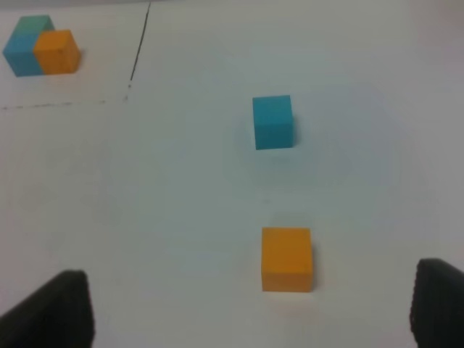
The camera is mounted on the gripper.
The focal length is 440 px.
Does the orange cube seen at <286, 259> surpass 4 inches in width? Reply YES or NO.
NO
Please tell me the depth of the orange cube seen at <286, 259> as seen from the camera.
I'd say 14 inches.
